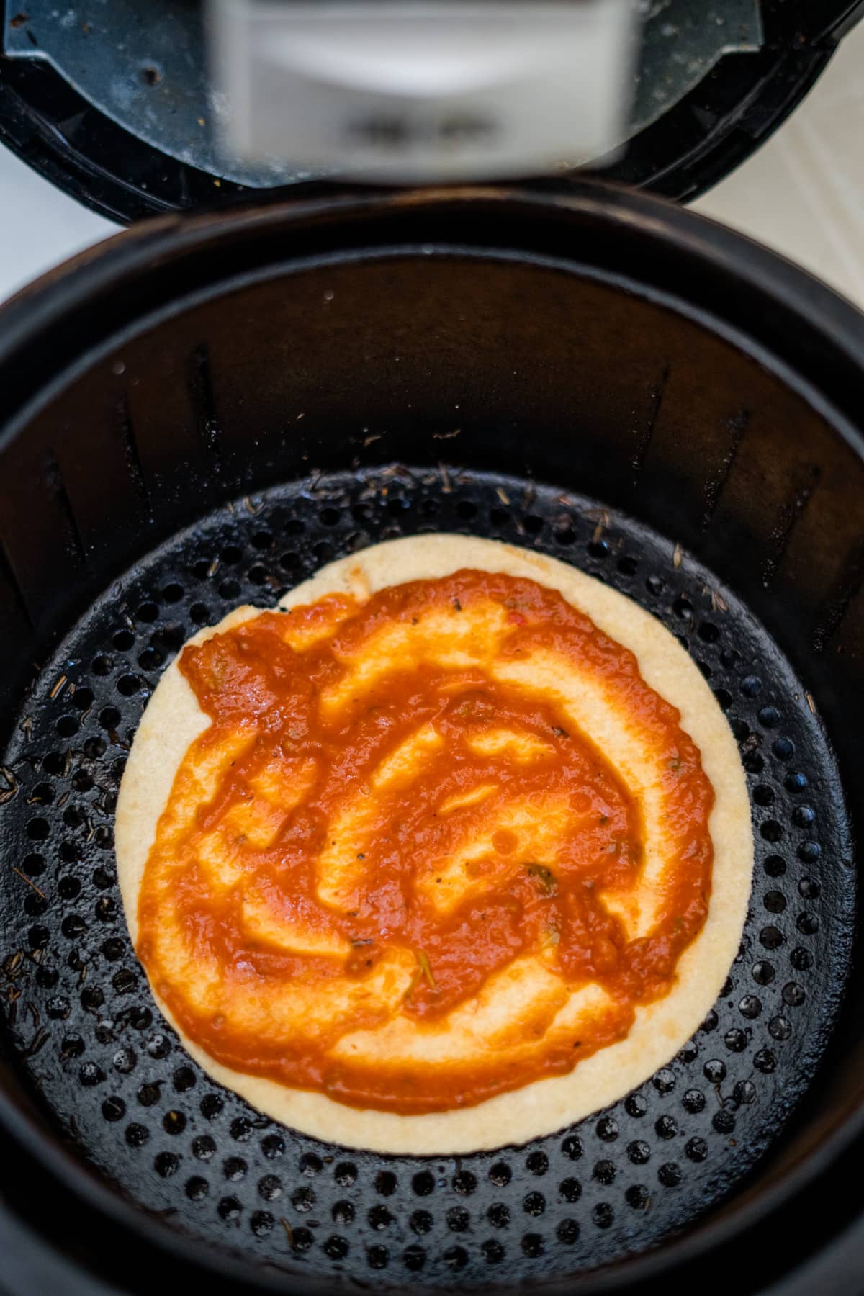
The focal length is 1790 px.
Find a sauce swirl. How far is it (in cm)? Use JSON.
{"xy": [421, 847], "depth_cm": 45.2}
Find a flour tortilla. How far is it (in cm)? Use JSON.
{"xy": [649, 1022], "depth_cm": 44.2}
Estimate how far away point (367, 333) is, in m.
0.471
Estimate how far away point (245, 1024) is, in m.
0.439
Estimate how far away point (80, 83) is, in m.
0.455
